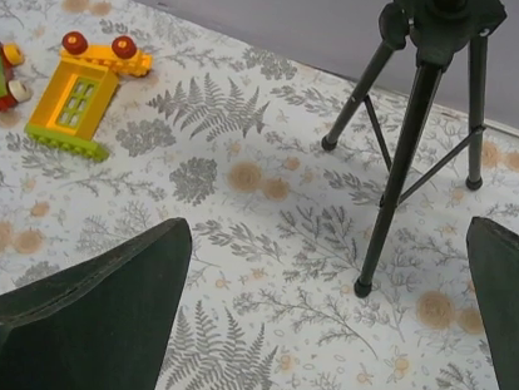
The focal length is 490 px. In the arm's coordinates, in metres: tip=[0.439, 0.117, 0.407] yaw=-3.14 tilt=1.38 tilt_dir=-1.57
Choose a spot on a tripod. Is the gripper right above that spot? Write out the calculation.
Tripod: at (445, 16)
Where the gripper would land: (331, 375)
Error right in the picture ≈ 0.066 m
Error up in the picture ≈ 0.157 m
Picture right, in the arm's axes = (cos(yaw), sin(yaw)) = (cos(-3.14), sin(-3.14)) = (-1.000, -0.002)
Picture up, in the arm's axes = (-sin(yaw), cos(yaw)) = (0.002, -1.000)
Move = error right · picture right + error up · picture up = 0.066 · (-1.000, -0.002) + 0.157 · (0.002, -1.000) = (-0.066, -0.157) m
Goal = tip + move = (0.439, 0.117) + (-0.066, -0.157) = (0.373, -0.040) m
Distance to move = √((-0.066)² + (-0.157)²) = 0.170 m
Lined up (within 0.02 m)? 0.170 ≥ 0.02, so no
